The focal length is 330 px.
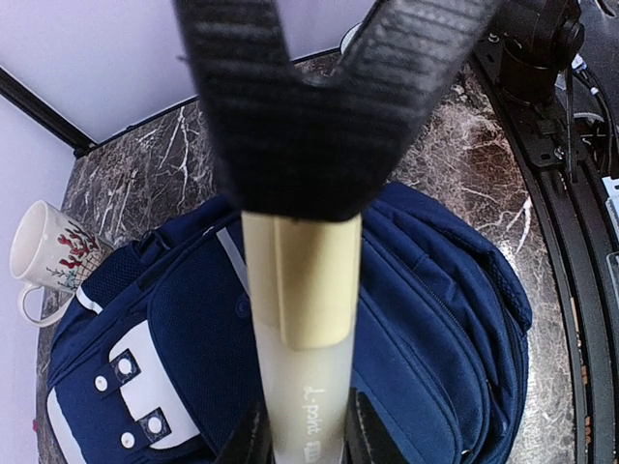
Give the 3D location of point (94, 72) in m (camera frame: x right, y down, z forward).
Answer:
(-0.366, -0.285, 0.461)

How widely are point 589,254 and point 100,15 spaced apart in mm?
680

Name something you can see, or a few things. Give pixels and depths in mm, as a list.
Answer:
- cream-yellow pen (302, 367): 67 mm

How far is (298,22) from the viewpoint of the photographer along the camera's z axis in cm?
42.5

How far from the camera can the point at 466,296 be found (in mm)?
177

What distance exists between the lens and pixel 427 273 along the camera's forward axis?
19.1 centimetres

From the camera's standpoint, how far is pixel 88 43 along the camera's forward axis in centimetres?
40.6

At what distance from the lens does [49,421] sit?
239mm

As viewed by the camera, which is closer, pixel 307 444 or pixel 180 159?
pixel 307 444

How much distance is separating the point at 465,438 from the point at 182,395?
195 millimetres

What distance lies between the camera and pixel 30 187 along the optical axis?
48.2 centimetres

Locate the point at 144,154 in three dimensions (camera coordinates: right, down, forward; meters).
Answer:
(-0.242, -0.122, 0.466)

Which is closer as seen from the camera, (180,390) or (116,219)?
(180,390)

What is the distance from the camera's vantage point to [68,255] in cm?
29.2

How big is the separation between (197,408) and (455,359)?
17.5 cm

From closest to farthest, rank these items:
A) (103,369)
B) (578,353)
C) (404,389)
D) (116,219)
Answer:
1. (404,389)
2. (578,353)
3. (103,369)
4. (116,219)

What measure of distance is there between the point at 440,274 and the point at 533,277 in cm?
11.8

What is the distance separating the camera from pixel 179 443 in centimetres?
21.3
